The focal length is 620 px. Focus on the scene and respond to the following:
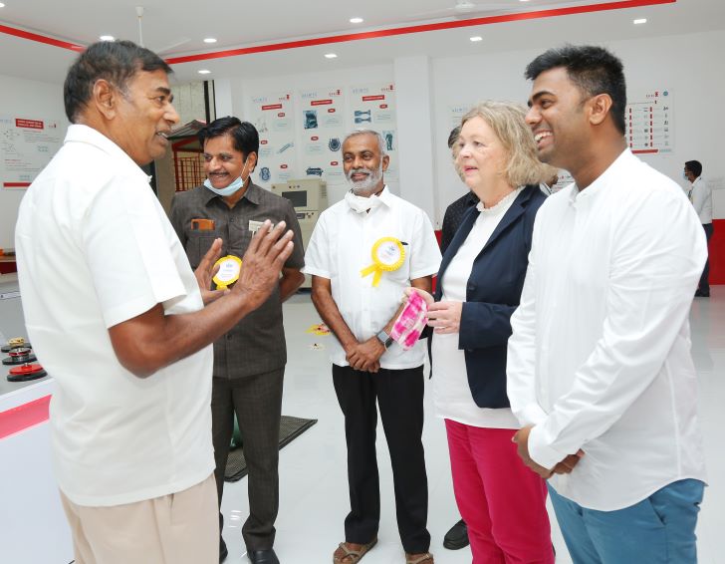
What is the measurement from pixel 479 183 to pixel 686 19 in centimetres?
744

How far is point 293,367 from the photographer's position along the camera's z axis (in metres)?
5.65

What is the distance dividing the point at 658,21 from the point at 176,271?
829cm

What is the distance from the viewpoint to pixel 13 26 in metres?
7.02

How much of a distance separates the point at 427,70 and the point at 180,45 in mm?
3451

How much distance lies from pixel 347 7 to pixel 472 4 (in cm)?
137

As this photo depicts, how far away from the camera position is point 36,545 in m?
2.19

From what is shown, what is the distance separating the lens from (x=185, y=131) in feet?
28.7

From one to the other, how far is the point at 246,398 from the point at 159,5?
5423mm

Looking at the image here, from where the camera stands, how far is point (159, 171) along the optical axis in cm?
955

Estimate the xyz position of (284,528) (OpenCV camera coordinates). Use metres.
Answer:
(-0.36, 1.13, 2.85)

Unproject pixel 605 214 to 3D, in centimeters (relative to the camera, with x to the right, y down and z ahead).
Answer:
(49, -13, 124)

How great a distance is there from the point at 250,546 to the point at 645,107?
830 centimetres

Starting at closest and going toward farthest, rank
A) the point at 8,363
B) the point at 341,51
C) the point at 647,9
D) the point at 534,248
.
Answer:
the point at 534,248 → the point at 8,363 → the point at 647,9 → the point at 341,51

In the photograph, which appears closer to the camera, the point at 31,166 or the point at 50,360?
the point at 50,360

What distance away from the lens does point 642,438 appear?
1.23 meters

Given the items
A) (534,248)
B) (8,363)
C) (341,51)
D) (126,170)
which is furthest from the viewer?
(341,51)

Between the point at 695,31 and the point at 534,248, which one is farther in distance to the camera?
the point at 695,31

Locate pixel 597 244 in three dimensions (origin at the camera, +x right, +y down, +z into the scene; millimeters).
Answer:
(471, -75, 1245)

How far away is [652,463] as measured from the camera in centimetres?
122

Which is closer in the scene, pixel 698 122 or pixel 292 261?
pixel 292 261

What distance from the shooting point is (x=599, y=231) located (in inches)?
49.1

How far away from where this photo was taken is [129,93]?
1.34m
